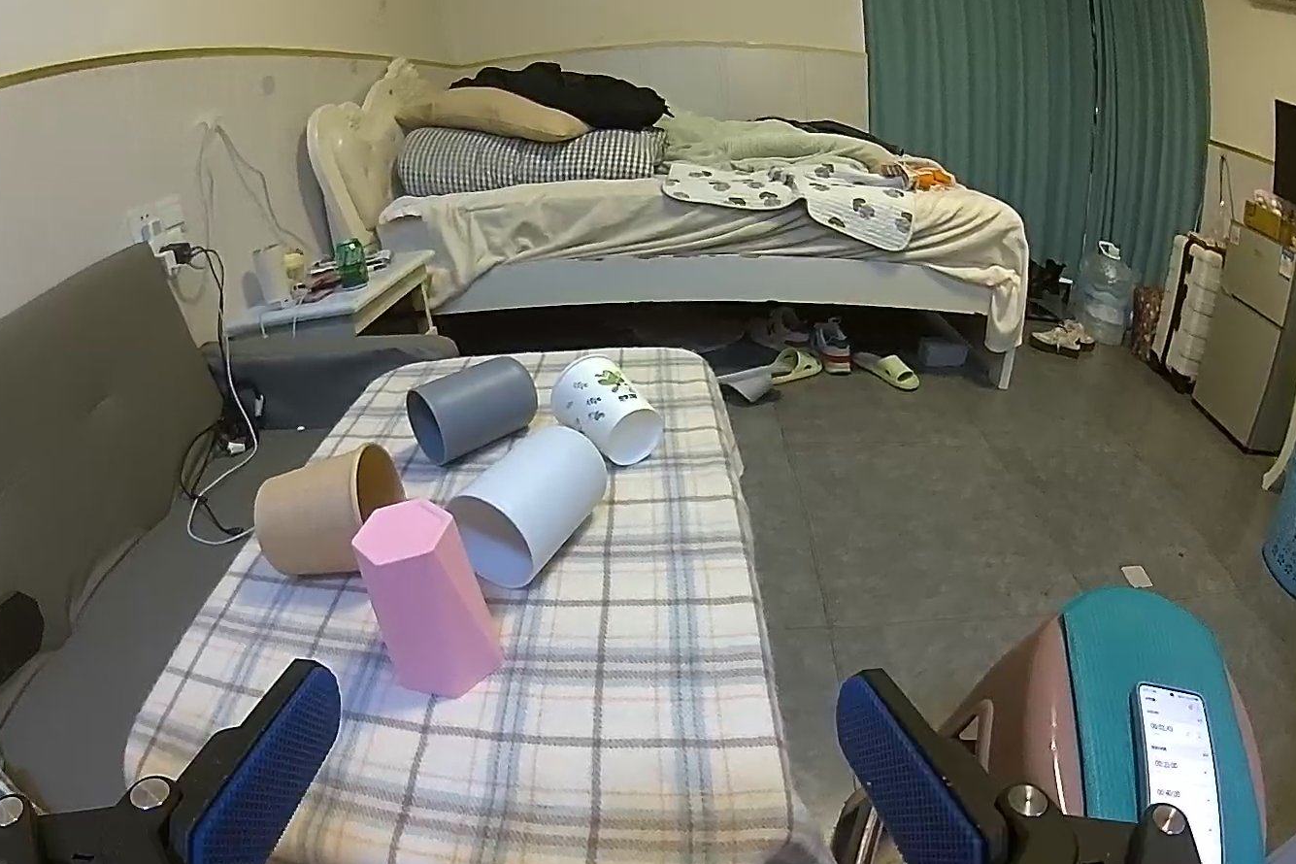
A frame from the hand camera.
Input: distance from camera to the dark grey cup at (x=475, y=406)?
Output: 49.3 cm
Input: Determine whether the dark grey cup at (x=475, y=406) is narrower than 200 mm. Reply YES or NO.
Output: YES
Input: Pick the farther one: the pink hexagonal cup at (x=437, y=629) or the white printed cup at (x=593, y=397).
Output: the white printed cup
